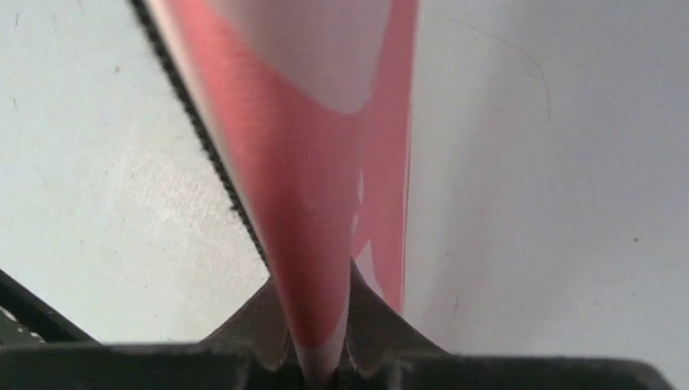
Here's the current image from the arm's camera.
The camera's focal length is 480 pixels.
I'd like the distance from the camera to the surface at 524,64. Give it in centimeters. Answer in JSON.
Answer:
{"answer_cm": 29.4}
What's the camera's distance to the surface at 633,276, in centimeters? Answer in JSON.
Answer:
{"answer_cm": 30.8}
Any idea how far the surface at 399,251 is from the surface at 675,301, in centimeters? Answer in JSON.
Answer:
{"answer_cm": 17.6}
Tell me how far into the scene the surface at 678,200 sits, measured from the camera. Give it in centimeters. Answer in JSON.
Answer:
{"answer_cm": 29.1}
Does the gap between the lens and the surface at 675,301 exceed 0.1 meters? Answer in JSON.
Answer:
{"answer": true}
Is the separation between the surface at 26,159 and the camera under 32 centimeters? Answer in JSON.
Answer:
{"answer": false}
